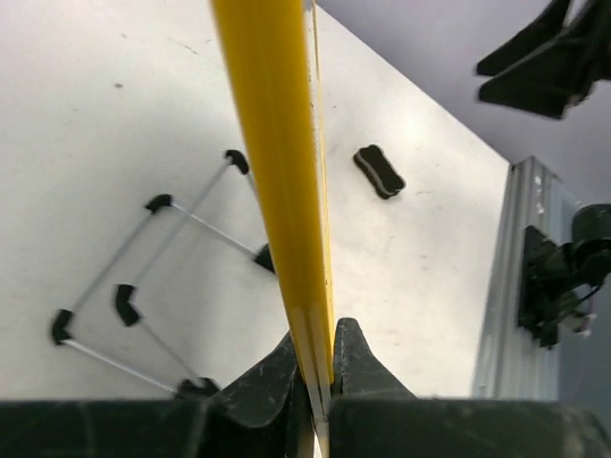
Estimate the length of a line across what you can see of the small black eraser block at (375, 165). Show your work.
True size ≈ 7.4 cm
Edges: (362, 147), (396, 194)
Size in the image = √((396 − 362)² + (194 − 147)²) = 58 px
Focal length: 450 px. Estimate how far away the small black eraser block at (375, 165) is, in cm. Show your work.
Distance from the camera = focal length × true size / size in the image = 450 × 7.4 / 58 = 57.4 cm
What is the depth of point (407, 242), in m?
0.55
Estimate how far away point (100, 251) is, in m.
0.35
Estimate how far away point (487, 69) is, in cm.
47.5
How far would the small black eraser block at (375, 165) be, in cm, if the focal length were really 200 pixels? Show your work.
Distance from the camera = focal length × true size / size in the image = 200 × 7.4 / 58 = 25.5 cm
